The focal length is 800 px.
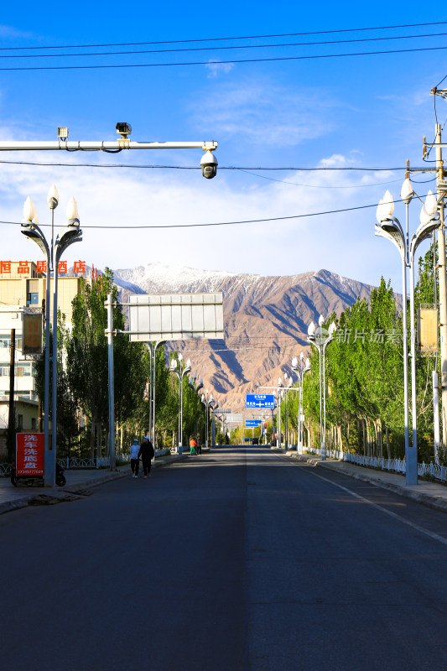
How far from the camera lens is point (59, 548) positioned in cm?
1132

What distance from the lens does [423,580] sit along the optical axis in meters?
8.52

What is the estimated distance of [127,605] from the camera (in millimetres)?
7277

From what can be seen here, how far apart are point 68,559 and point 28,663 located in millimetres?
4791

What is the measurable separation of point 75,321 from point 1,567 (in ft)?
121

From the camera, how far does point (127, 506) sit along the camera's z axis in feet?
61.5

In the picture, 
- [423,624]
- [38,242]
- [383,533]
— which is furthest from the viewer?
[38,242]

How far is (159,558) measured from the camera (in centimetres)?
1022

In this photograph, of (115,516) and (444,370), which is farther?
(444,370)

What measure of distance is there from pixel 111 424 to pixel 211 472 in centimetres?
575

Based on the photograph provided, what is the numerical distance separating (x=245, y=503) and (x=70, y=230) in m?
11.1

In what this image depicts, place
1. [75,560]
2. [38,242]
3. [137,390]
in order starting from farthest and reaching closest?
1. [137,390]
2. [38,242]
3. [75,560]

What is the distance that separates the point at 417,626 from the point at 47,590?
12.2ft

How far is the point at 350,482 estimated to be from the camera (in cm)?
2867

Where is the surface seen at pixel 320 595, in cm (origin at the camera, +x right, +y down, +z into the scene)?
(94, 251, 773)

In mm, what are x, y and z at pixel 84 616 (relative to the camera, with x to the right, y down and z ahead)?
(-1191, 2400, 6859)

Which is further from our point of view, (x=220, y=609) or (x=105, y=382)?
(x=105, y=382)

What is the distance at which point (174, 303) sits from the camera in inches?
1613

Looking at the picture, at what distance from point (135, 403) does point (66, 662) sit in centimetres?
4446

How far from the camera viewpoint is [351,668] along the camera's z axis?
529 cm

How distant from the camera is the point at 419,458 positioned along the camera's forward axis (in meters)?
40.6

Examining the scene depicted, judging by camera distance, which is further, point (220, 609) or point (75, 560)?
point (75, 560)

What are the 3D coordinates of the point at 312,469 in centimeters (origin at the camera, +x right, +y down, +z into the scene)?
(460, 691, 4144)
